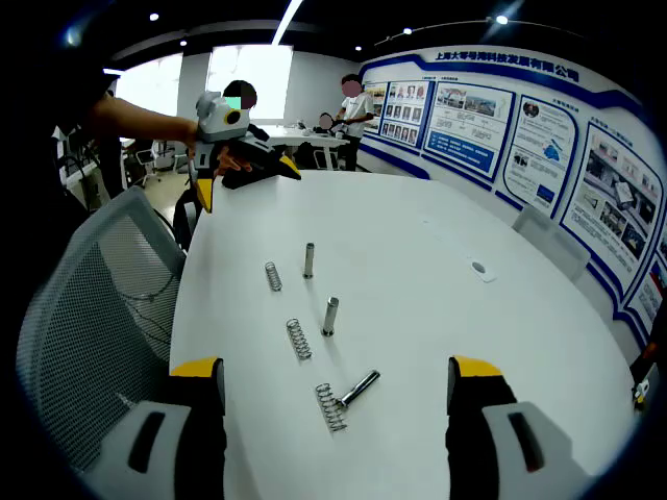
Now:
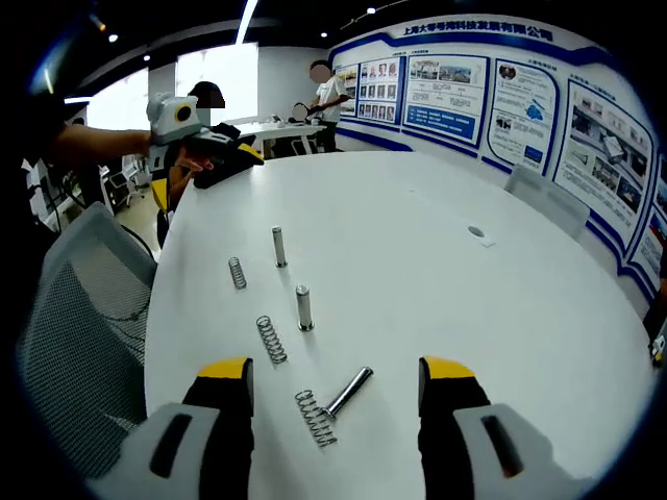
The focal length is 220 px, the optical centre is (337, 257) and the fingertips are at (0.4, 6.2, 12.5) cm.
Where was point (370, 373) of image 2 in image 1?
[377, 375]
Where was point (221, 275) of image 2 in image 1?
[249, 275]
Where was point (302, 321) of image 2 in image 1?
[325, 327]
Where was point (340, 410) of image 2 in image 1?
[351, 402]
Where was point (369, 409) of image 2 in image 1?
[374, 405]
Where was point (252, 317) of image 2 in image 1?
[283, 318]
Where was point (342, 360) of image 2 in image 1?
[356, 362]
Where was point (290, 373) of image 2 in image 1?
[312, 368]
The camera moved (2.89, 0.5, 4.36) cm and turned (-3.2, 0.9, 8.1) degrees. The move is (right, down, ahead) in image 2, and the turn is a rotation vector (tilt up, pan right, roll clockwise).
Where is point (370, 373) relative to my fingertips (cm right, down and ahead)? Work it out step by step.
In image 1: (377, 375)
Lens distortion: too large to triangulate
Depth ≈ 17.7 cm
Right of the camera ≈ 3.0 cm
Down from the camera ≈ 10.5 cm
Offset = (right, down, depth) - fingertips = (3.0, 10.5, 17.7) - (0.4, 6.2, 12.5) = (2.6, 4.3, 5.2) cm
Between the fingers? no
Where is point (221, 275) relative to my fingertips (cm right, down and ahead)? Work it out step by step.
In image 1: (249, 275)
Lens distortion: too large to triangulate
Depth ≈ 27.3 cm
Right of the camera ≈ -16.0 cm
Down from the camera ≈ 2.5 cm
Offset = (right, down, depth) - fingertips = (-16.0, 2.5, 27.3) - (0.4, 6.2, 12.5) = (-16.4, -3.7, 14.8) cm
Between the fingers? no
